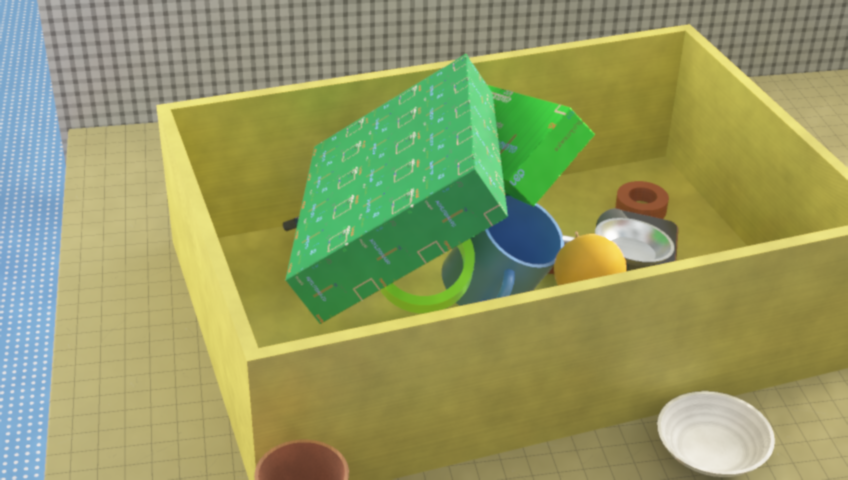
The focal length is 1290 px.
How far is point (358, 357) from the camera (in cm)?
102.0
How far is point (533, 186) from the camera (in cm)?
118.2
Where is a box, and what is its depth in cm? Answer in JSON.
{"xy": [398, 190], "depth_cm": 108.3}
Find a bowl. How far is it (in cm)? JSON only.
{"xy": [637, 240], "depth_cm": 127.1}
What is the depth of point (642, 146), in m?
1.516
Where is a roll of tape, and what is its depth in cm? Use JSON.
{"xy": [643, 194], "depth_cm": 145.5}
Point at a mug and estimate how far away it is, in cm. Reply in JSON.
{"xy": [501, 270], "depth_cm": 118.6}
